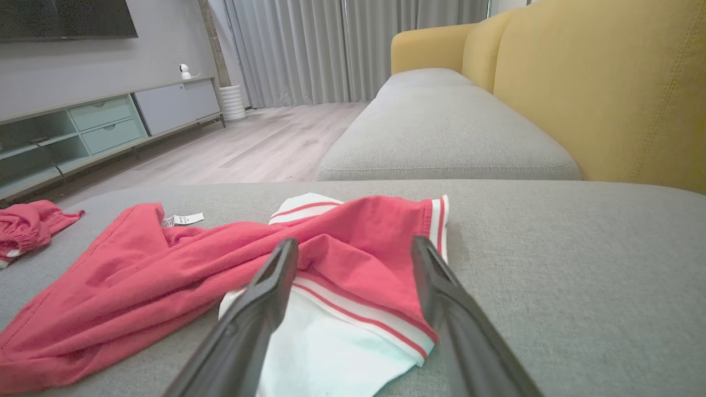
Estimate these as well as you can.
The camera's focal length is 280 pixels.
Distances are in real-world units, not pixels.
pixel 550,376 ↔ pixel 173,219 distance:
16 in
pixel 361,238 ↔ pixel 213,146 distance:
96 in
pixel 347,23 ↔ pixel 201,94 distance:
72 in
